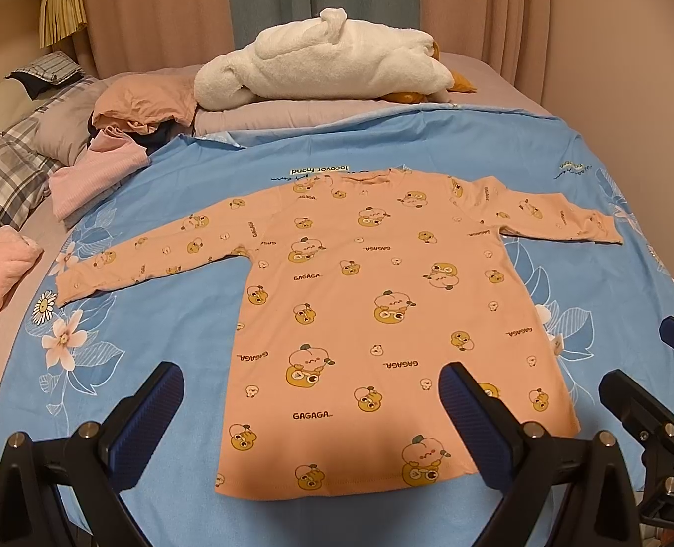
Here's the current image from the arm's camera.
What's the distance to the spot at <171, 73> from the camera position in inches? Digits only.
Answer:
33.6
What's the distance to the spot at <387, 99> from the camera position in inches? Digits only.
Answer:
24.3
What's the distance to the spot at <252, 389> from the camera position in inches? Digits only.
Answer:
10.0
What's the distance to the spot at <281, 371> from the camera position in inches? Digits only.
Answer:
10.5
What's the distance to the spot at <310, 36> from the camera position in inches? Digits only.
Answer:
18.0
What's the distance to the spot at <389, 421> from the camera position in inches? Digits only.
Answer:
9.2
Checking: how far is the spot at <380, 26> from my camera right now in inches? Digits only.
Answer:
20.5
Estimate the true distance between the spot at <171, 73> and the spot at <310, 36>. Measure in inches. Digits only.
Answer:
30.3
